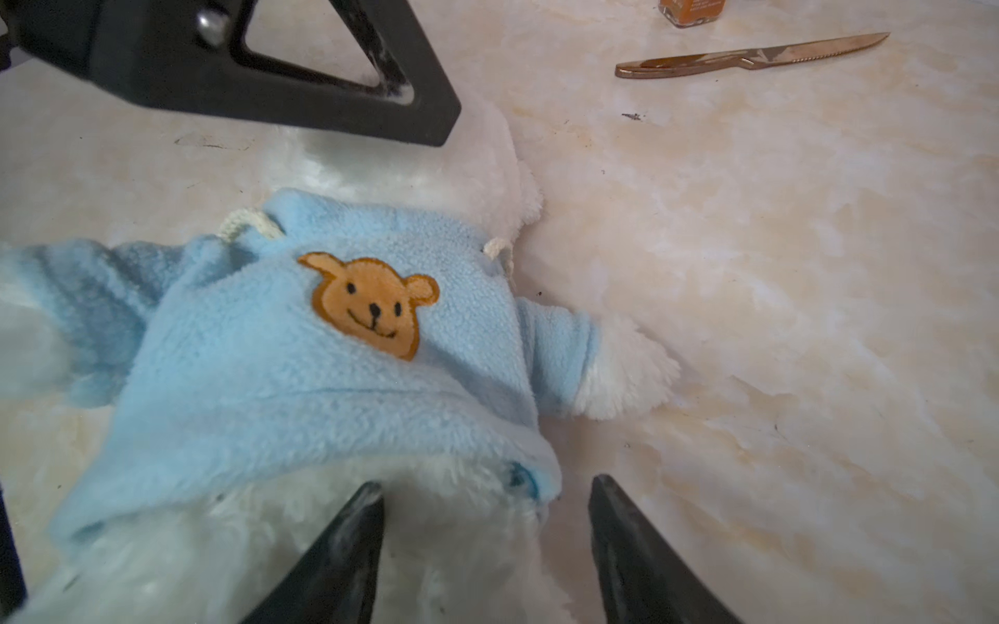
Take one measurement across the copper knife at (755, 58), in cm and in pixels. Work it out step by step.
Physical size ≈ 20.7 cm
Edge pixels: (615, 74), (878, 44)
Apparent size = √((878 − 615)² + (74 − 44)²) = 265 px
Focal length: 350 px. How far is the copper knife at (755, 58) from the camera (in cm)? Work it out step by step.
Distance from the camera = focal length × physical size ÷ apparent size = 350 × 20.7 ÷ 265 = 27.3 cm
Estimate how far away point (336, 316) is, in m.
0.09
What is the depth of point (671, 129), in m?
0.25
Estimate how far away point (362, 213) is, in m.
0.12
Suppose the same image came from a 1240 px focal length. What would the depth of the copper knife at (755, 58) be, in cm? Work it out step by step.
Distance from the camera = focal length × physical size ÷ apparent size = 1240 × 20.7 ÷ 265 = 96.9 cm
